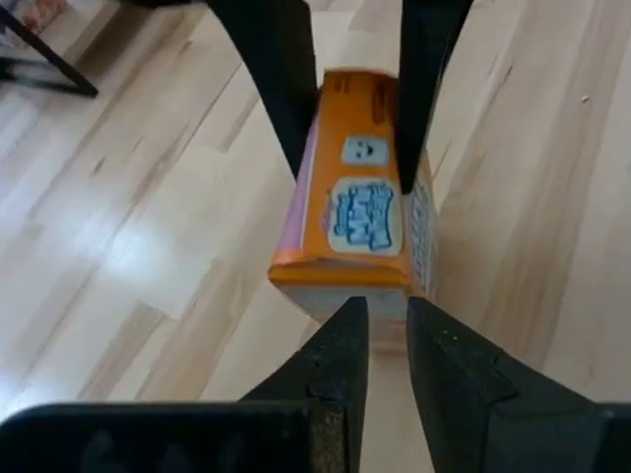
Input: What distance separates the spot at pixel x=565, y=121 from the camera (meters)? Format: JSON
Output: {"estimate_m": 0.244}
Input: Can you estimate how far the spot at pixel x=533, y=68 is from the spot at pixel x=1, y=230 (meters)? Format: JSON
Output: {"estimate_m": 0.461}
Input: Let me know the depth of the spot at pixel x=387, y=453. Measure in meters. Format: JSON
Output: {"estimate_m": 0.204}
Input: Tell me if the spot at pixel x=533, y=68 is beyond 0.5 m from the camera. Format: JSON
Output: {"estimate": false}
Input: How much distance separates the camera from the spot at pixel x=413, y=444 (meters)? Format: JSON
Output: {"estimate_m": 0.201}
Input: If I'm looking through this camera, how far away is the spot at pixel x=607, y=293 (meters)? Format: JSON
Output: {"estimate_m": 0.196}
Input: Checking: how far is the spot at pixel x=1, y=230 from my camera right now (meters)? Format: JSON
Output: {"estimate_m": 0.407}
Input: Give the depth of the spot at pixel x=125, y=333 relative to the camera. Measure in meters. Format: JSON
Output: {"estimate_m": 0.299}
